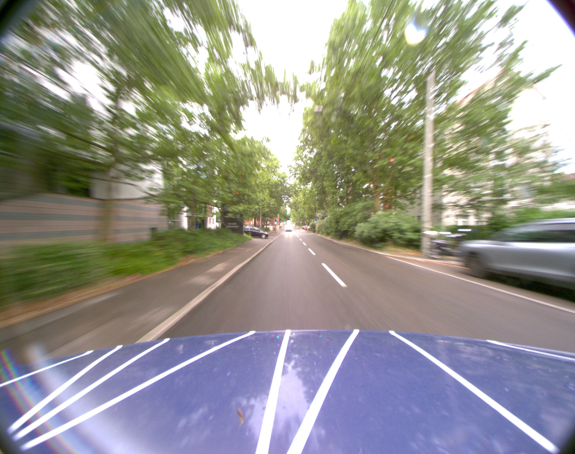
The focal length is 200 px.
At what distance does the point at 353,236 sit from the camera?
1665 centimetres

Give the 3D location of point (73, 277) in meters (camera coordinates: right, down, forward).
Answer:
(-4.35, 0.97, 4.09)

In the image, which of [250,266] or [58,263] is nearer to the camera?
[58,263]

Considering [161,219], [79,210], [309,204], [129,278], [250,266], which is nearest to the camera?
[129,278]

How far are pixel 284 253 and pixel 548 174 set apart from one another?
16842 mm

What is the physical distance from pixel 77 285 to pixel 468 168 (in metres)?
19.3

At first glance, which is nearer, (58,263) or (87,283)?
(58,263)

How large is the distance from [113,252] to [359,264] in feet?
29.0

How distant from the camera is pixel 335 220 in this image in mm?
19888

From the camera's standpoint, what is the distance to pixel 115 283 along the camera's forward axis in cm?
554

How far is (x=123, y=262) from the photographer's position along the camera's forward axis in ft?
20.8

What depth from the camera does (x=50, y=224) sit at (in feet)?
28.6

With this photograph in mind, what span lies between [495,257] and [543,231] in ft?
3.71

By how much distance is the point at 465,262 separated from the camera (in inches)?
246

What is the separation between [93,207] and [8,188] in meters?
2.93

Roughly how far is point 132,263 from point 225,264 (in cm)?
337

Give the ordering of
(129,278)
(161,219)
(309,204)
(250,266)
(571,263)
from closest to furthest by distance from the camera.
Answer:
(571,263), (129,278), (250,266), (161,219), (309,204)

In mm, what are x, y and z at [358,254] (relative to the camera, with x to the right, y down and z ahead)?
(4007, 1454, 11622)

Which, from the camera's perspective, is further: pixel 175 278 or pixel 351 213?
pixel 351 213

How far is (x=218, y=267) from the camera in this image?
807 cm

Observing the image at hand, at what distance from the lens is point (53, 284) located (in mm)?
3883

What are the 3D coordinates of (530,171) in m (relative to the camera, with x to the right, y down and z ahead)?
(13.84, -3.33, 11.56)

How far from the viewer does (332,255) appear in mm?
11244
